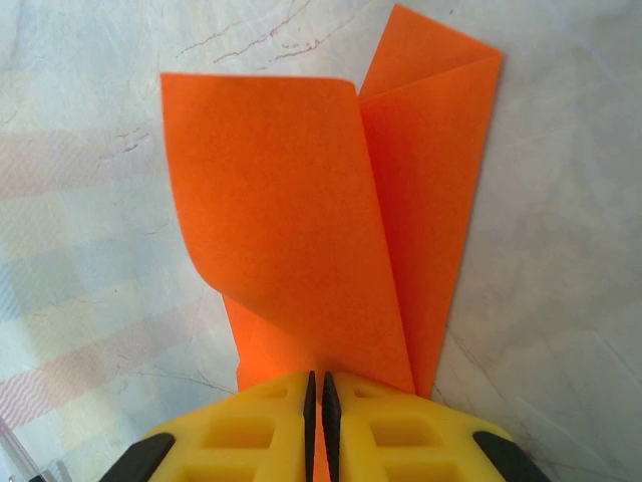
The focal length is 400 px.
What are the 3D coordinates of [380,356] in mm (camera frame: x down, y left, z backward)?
(22, -13, -77)

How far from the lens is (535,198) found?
5.6 centimetres

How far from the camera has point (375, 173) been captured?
0.224 feet

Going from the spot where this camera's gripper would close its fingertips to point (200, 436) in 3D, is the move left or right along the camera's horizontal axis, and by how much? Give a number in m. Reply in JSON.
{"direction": "left", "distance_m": 0.020}

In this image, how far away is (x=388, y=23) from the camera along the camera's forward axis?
61 mm

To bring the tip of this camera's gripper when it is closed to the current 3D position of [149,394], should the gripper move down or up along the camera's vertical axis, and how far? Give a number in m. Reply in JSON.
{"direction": "down", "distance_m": 0.029}

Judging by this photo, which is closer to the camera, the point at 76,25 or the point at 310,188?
the point at 310,188

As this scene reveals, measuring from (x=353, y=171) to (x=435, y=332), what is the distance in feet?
0.106

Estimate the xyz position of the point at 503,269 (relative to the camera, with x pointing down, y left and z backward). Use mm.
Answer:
(4, -29, -61)

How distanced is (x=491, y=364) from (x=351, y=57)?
57mm

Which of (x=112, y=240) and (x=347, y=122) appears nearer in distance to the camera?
(x=347, y=122)

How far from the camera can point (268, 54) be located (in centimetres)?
7.8

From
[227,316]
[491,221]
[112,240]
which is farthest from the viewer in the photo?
[112,240]

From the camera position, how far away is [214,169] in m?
0.071

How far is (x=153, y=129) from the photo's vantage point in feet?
0.363

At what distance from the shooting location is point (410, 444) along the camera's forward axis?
0.071 meters

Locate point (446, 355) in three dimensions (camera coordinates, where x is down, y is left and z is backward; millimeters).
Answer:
(21, -24, -72)

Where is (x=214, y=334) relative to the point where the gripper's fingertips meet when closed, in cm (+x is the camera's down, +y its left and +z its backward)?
(-0.7, 3.3, -2.8)

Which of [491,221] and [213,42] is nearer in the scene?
[491,221]

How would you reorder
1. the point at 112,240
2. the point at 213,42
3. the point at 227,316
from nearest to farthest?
the point at 213,42
the point at 227,316
the point at 112,240

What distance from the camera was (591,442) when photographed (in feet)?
0.196

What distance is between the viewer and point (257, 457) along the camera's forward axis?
5.7 centimetres

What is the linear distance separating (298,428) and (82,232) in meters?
0.142

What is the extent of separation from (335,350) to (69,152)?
0.134m

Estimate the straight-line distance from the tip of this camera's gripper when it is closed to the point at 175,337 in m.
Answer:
0.067

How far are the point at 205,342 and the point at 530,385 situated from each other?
3.68 inches

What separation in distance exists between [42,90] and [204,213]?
0.410ft
